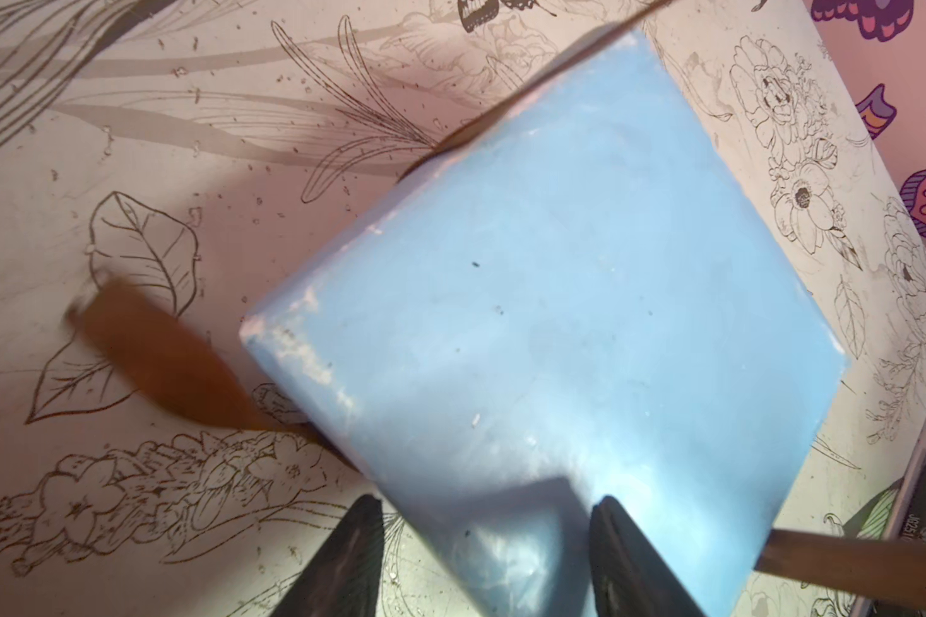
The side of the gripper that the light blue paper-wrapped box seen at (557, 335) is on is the right.
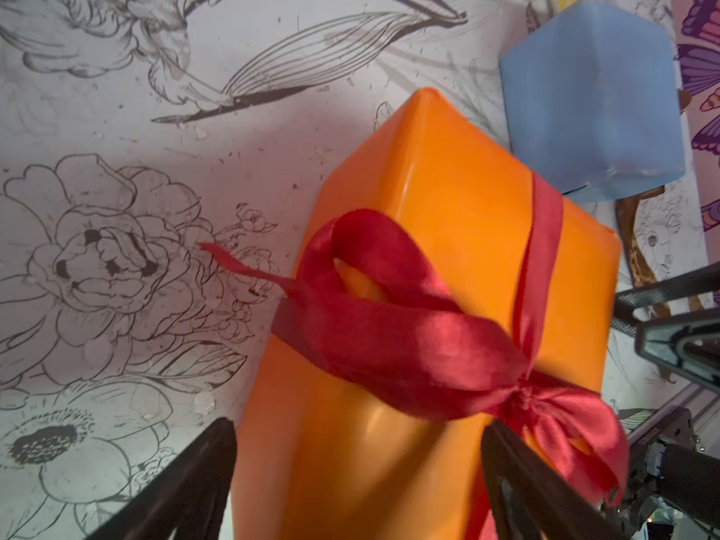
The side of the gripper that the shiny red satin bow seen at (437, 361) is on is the right.
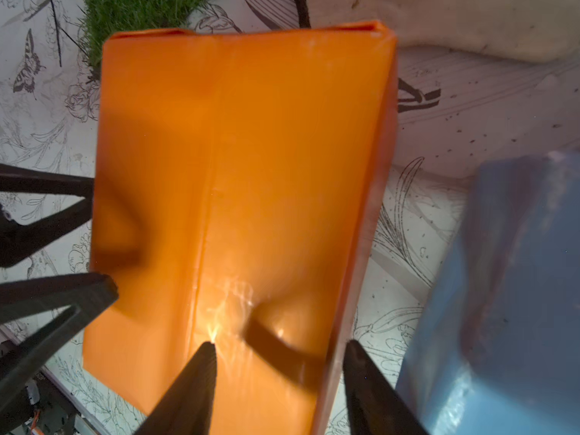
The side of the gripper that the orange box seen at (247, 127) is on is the left.
